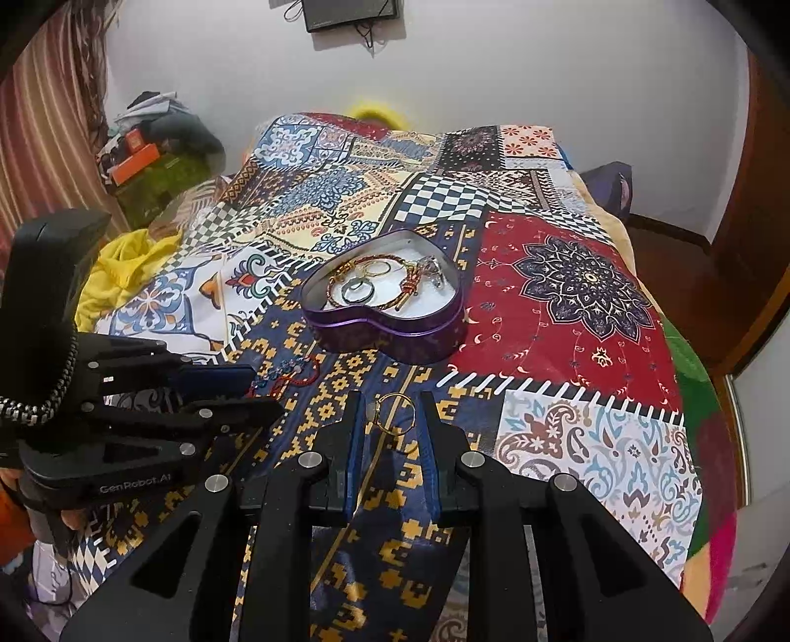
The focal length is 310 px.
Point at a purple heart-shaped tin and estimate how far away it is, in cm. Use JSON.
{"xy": [385, 336], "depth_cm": 16.4}
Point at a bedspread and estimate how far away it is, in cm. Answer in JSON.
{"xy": [568, 305], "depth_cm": 17.3}
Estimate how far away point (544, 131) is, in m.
0.528
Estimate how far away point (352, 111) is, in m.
1.150
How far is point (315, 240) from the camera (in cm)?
28.3
